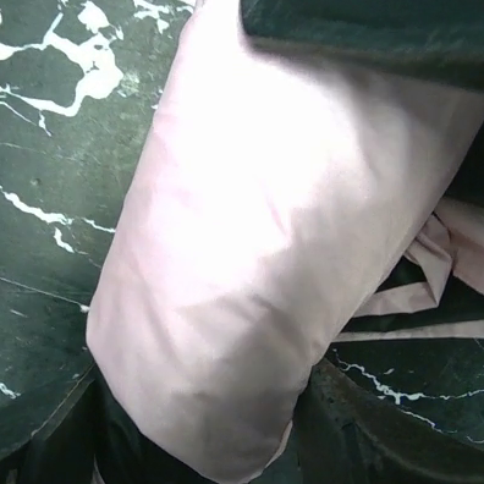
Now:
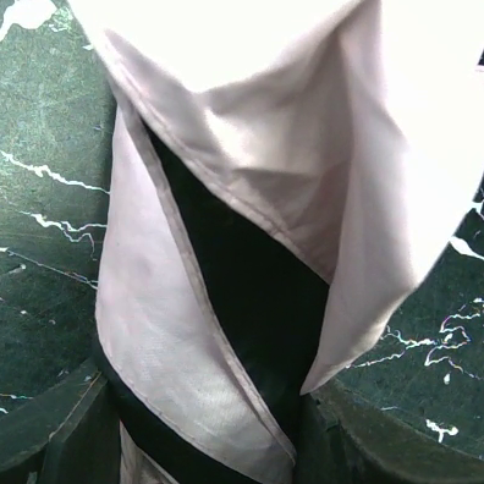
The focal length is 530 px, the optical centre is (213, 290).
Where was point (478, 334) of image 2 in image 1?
out of view
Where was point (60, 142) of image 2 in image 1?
hidden
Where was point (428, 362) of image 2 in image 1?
out of view
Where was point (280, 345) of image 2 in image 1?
moved
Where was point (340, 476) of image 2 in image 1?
on the gripper
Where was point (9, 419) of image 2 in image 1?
on the gripper
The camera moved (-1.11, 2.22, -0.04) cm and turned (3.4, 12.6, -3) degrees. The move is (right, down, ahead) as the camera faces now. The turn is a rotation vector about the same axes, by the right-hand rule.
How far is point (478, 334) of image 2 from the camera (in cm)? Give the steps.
In image 1: out of view, so can't triangulate
Depth ≈ 19.8 cm
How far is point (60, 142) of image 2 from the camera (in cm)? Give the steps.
In image 1: hidden, so can't triangulate
Depth ≈ 14.3 cm
